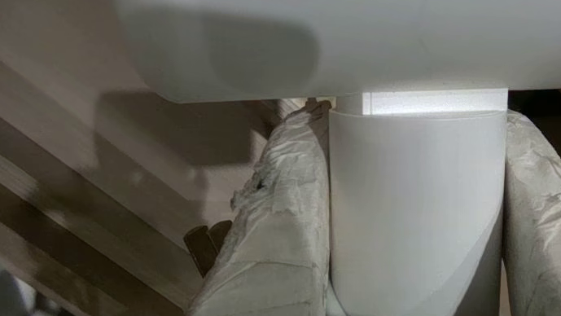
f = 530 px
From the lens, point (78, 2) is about 0.569 meters away.
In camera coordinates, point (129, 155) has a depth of 0.581 meters.
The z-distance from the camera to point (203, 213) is 0.594 meters.
